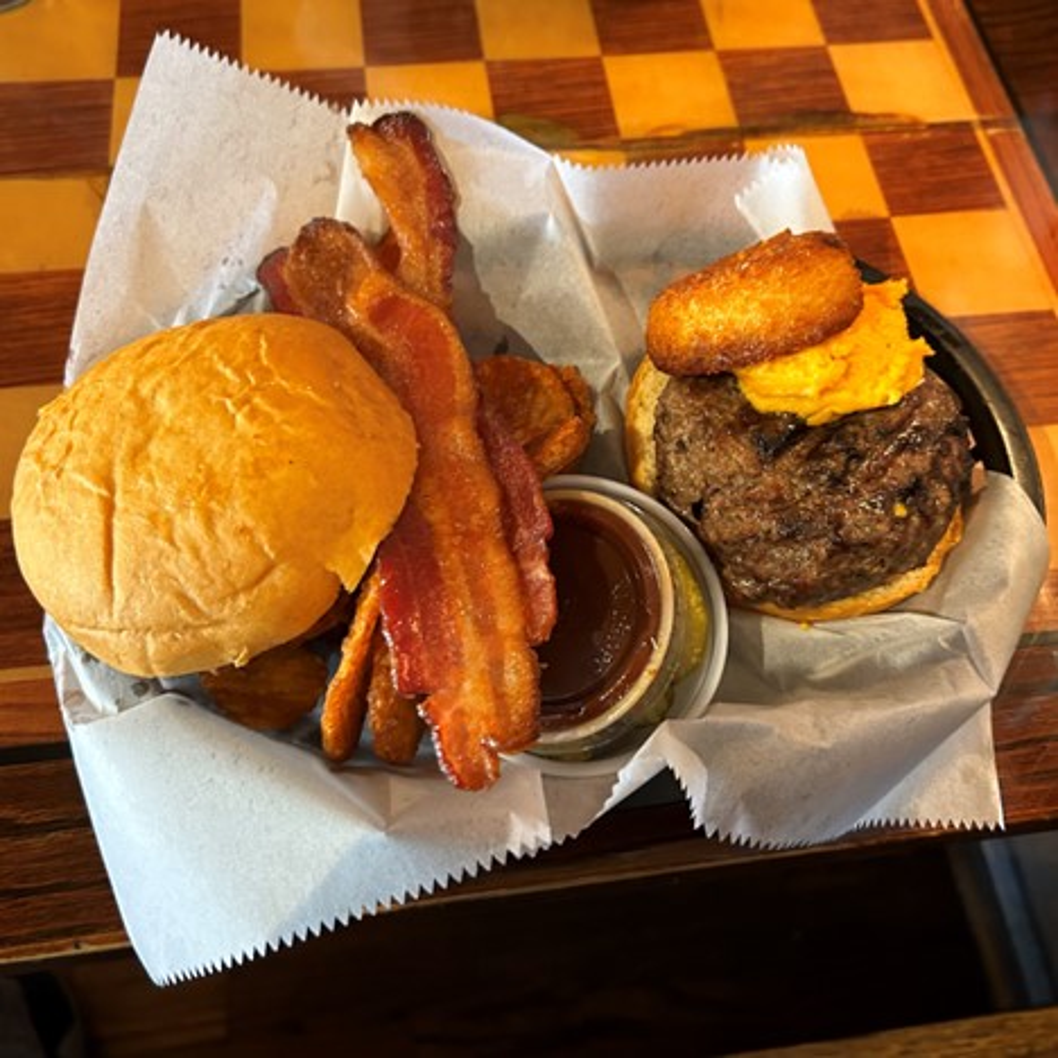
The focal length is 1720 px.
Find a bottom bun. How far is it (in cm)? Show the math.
Location: (878, 593)
Edges: (758, 611), (961, 536)
Span in the image = √((961 - 758)² + (611 - 536)²) = 216 px
Actual span ≈ 6.6 cm
Distance = focal length × actual span / span in the image = 1720 × 6.6 / 216 = 52.6 cm
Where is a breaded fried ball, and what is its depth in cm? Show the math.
Location: (756, 306)
Edges: (647, 347), (855, 267)
Span in the image = √((855 - 647)² + (347 - 267)²) = 223 px
Actual span ≈ 6.4 cm
Distance = focal length × actual span / span in the image = 1720 × 6.4 / 223 = 49.4 cm
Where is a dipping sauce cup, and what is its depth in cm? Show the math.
Location: (625, 622)
Edges: (618, 762), (629, 487)
Span in the image = √((629 - 618)² + (762 - 487)²) = 275 px
Actual span ≈ 8.3 cm
Distance = focal length × actual span / span in the image = 1720 × 8.3 / 275 = 51.9 cm
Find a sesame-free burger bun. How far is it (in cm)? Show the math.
Location: (211, 491)
Edges: (35, 591), (387, 387)
Span in the image = √((387 - 35)² + (591 - 387)²) = 407 px
Actual span ≈ 11.0 cm
Distance = focal length × actual span / span in the image = 1720 × 11.0 / 407 = 46.5 cm
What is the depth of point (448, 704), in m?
0.483
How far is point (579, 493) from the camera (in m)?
0.537
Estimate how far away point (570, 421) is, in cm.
52.9
